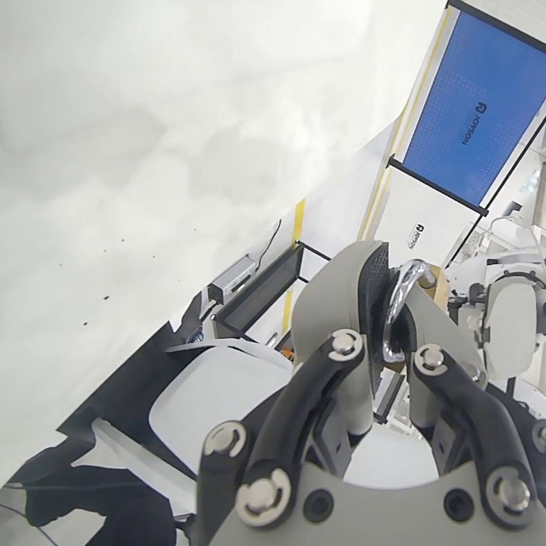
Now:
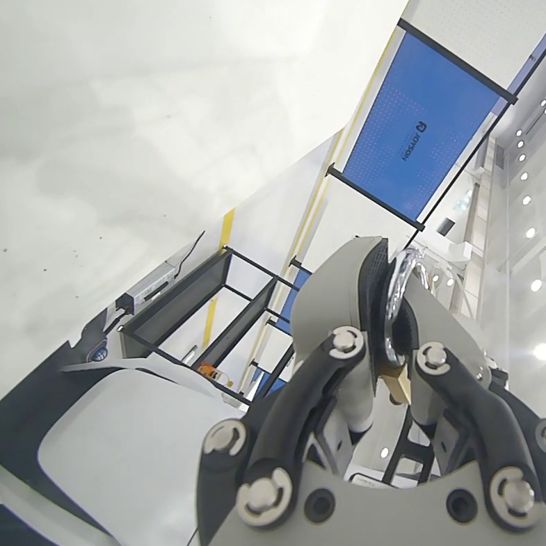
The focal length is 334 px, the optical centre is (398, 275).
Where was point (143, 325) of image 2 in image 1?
[232, 314]
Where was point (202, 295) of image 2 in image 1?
[280, 286]
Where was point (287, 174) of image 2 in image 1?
[350, 168]
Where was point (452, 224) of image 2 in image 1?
[519, 207]
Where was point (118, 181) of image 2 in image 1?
[205, 181]
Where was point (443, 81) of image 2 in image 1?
[502, 56]
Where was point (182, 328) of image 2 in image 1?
[264, 316]
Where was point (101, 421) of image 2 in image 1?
[200, 389]
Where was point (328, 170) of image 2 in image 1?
[389, 161]
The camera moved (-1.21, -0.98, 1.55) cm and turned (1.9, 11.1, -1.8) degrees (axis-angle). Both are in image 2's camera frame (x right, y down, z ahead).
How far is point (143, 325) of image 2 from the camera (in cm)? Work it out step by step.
Match in image 1: (232, 314)
Lens distortion: too large to triangulate
Depth ≈ 162.5 cm
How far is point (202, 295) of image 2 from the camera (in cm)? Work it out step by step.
Match in image 1: (280, 286)
Lens distortion: small
With the camera's turn undone = (280, 286) rotated by (-1.9, -11.1, 1.8) degrees = (200, 294)
Parallax in x = 200 − 202 = -2 px, too small to triangulate
Depth ≈ 211.3 cm
